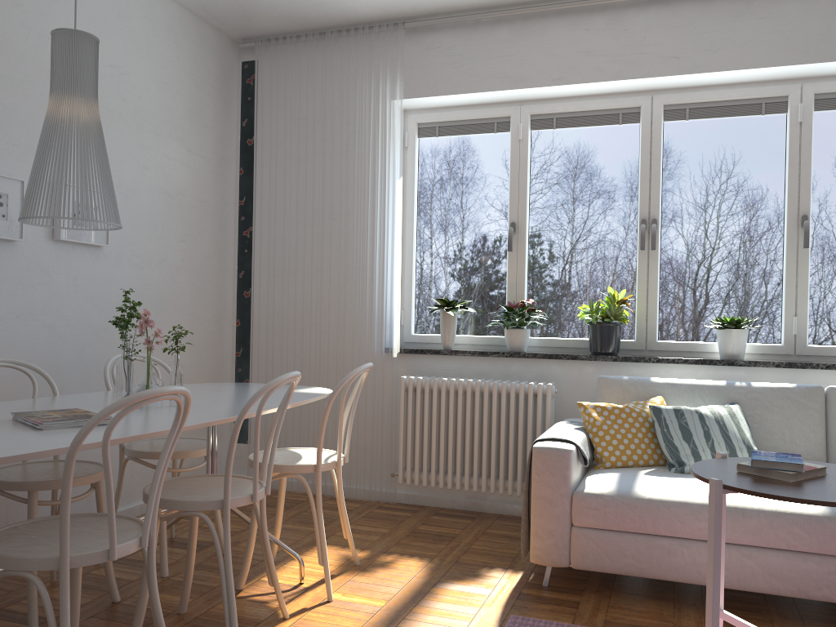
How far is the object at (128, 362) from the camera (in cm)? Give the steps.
Opposite edges: (126, 324), (130, 393)
Real size ≈ 24.2 cm
Apparent size = √((130 − 126)² + (393 − 324)²) = 69 px
Focal length ≈ 720 px
Depth = focal length × real size ÷ apparent size = 720 × 24.2 ÷ 69 = 252.5 cm
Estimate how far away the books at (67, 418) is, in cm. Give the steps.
Opposite edges: (21, 423), (110, 417)
Real size ≈ 26.6 cm
Apparent size = √((110 − 21)² + (423 − 417)²) = 89 px
Depth = focal length × real size ÷ apparent size = 720 × 26.6 ÷ 89 = 215.2 cm
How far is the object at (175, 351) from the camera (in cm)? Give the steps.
Opposite edges: (186, 329), (171, 385)
Real size ≈ 21.0 cm
Apparent size = √((186 − 171)² + (385 − 329)²) = 58 px
Depth = focal length × real size ÷ apparent size = 720 × 21.0 ÷ 58 = 260.7 cm
